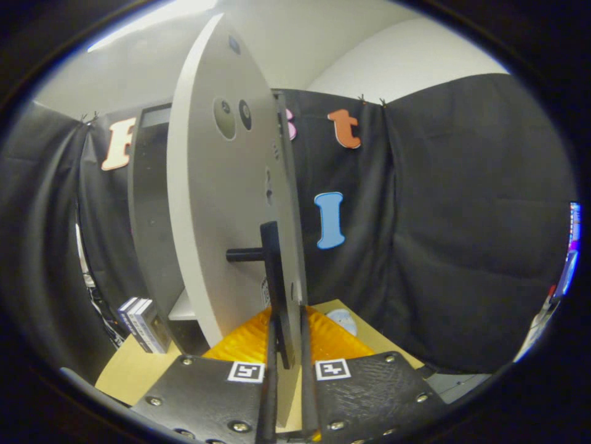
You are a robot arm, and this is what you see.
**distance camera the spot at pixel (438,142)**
73.1 cm

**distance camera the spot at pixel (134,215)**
33.0 cm

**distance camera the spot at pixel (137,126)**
31.5 cm

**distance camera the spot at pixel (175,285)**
50.8 cm

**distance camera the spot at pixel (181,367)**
5.6 cm

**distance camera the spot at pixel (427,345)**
78.3 cm

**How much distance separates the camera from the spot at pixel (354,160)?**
92.1 cm

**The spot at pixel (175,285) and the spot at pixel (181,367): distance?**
56.9 cm

